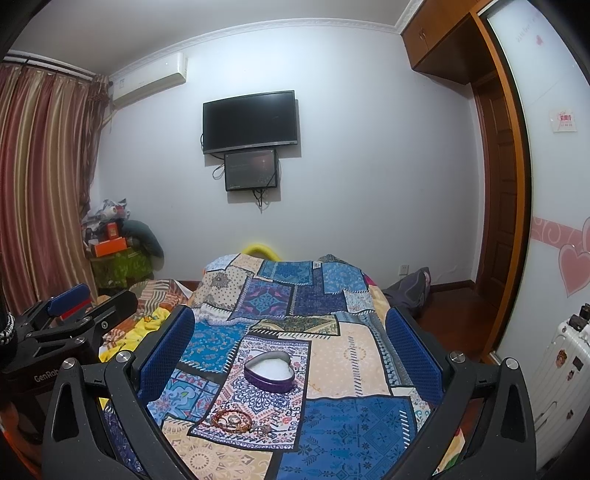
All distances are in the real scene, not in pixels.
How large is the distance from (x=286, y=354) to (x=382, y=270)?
1.562 m

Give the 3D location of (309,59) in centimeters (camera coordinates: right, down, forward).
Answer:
(18.5, -150.7, 140.4)

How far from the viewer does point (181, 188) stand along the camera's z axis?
1727mm

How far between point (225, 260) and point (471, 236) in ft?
7.009

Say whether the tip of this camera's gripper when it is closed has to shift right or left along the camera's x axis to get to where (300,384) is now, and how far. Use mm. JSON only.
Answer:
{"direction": "right", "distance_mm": 25}

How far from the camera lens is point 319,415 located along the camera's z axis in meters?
0.293

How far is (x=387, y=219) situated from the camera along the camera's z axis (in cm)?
168.0

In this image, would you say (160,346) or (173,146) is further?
(173,146)

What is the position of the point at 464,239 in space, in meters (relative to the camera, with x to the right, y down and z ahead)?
(1.660, -0.047, 1.658)

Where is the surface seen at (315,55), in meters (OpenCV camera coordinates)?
(0.229, -1.554, 1.390)

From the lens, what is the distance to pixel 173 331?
0.309 ft

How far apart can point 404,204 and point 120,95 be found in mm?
2791

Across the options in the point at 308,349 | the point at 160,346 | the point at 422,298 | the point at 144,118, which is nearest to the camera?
the point at 160,346

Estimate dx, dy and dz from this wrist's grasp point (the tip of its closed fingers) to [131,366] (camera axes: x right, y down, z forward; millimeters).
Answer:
(-63, 12, -64)

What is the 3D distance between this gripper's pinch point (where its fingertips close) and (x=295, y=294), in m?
0.802

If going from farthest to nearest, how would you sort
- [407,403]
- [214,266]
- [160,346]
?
1. [214,266]
2. [407,403]
3. [160,346]

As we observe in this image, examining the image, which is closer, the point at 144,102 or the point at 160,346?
the point at 160,346

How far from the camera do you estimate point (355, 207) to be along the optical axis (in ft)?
5.503

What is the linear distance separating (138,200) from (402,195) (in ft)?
7.563

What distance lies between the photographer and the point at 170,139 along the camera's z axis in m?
1.633

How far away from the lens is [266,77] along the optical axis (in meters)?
1.471

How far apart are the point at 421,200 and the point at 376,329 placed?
1.435 m

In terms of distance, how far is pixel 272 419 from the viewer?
295 millimetres

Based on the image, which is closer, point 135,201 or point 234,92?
point 234,92

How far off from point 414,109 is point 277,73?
1163 mm

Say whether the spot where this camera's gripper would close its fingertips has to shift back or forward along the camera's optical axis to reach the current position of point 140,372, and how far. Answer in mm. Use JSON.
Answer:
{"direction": "back", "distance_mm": 64}

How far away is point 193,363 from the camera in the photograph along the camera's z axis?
0.435 m
